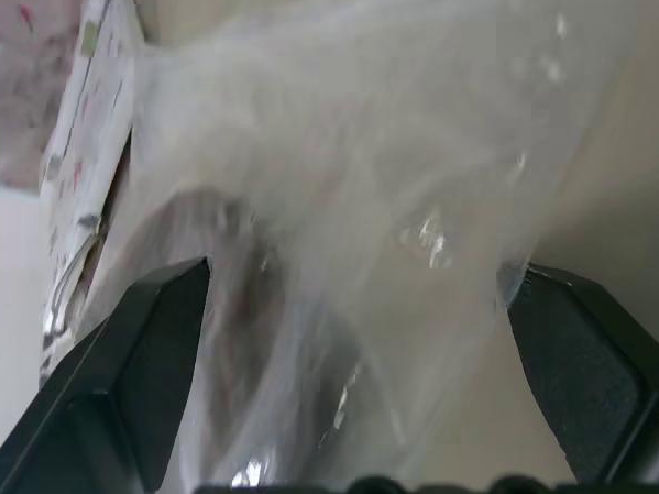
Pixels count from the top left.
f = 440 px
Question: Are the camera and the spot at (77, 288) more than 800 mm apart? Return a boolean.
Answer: False

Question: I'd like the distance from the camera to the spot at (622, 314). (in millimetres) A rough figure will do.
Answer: About 71 mm.

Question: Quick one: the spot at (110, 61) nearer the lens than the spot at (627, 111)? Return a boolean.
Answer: False

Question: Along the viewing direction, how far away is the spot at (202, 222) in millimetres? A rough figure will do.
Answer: About 159 mm.

